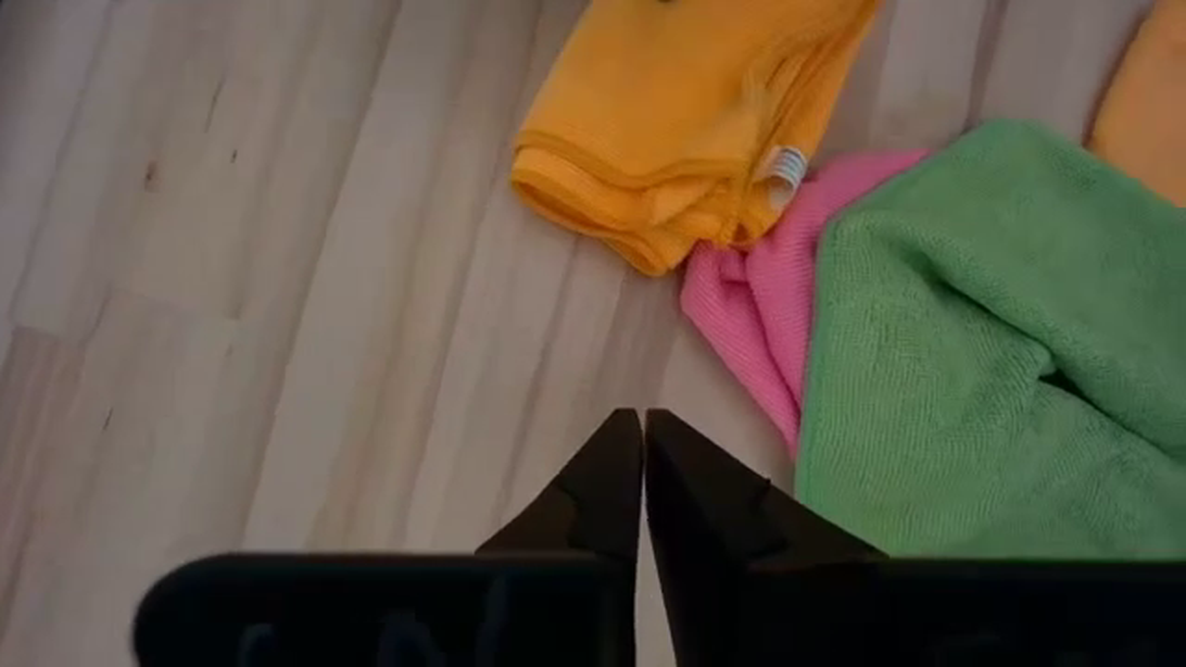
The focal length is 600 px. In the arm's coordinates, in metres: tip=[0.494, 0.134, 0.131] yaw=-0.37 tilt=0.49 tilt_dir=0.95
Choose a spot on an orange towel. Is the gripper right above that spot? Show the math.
Orange towel: pixel (673, 130)
Going straight down, the gripper lands at: (579, 427)
Offset right in the picture: about 0.030 m
Offset up in the picture: about 0.107 m
Picture right, in the arm's axes = (cos(yaw), sin(yaw)) = (cos(-0.37), sin(-0.37)) = (0.932, -0.362)
Picture up, in the arm's axes = (-sin(yaw), cos(yaw)) = (0.362, 0.932)
Move = offset right * picture right + offset up * picture up = 0.030 * (0.932, -0.362) + 0.107 * (0.362, 0.932) = (0.067, 0.089) m
New position = tip + move = (0.494, 0.134) + (0.067, 0.089) = (0.561, 0.223) m
Distance to move = sqrt(0.067^2 + 0.089^2) = 0.111 m
Lined up (within 0.02 m)? 0.111 >= 0.02, so no
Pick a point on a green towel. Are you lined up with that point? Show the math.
Green towel: pixel (994, 415)
Going straight down, the gripper lands at: (579, 427)
Offset right in the picture: about 0.149 m
Offset up in the picture: about 0.003 m
Picture right, in the arm's axes = (cos(yaw), sin(yaw)) = (cos(-0.37), sin(-0.37)) = (0.932, -0.362)
Picture up, in the arm's axes = (-sin(yaw), cos(yaw)) = (0.362, 0.932)
Move = offset right * picture right + offset up * picture up = 0.149 * (0.932, -0.362) + 0.003 * (0.362, 0.932) = (0.140, -0.051) m
New position = tip + move = (0.494, 0.134) + (0.140, -0.051) = (0.634, 0.083) m
Distance to move = sqrt(0.140^2 + (-0.051)^2) = 0.149 m
Lined up (within 0.02 m)? 0.149 >= 0.02, so no
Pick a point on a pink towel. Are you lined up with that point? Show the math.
Pink towel: pixel (747, 288)
Going straight down, the gripper lands at: (579, 427)
Offset right in the picture: about 0.063 m
Offset up in the picture: about 0.053 m
Picture right, in the arm's axes = (cos(yaw), sin(yaw)) = (cos(-0.37), sin(-0.37)) = (0.932, -0.362)
Picture up, in the arm's axes = (-sin(yaw), cos(yaw)) = (0.362, 0.932)
Move = offset right * picture right + offset up * picture up = 0.063 * (0.932, -0.362) + 0.053 * (0.362, 0.932) = (0.078, 0.027) m
New position = tip + move = (0.494, 0.134) + (0.078, 0.027) = (0.572, 0.161) m
Distance to move = sqrt(0.078^2 + 0.027^2) = 0.083 m
Lined up (within 0.02 m)? 0.083 >= 0.02, so no
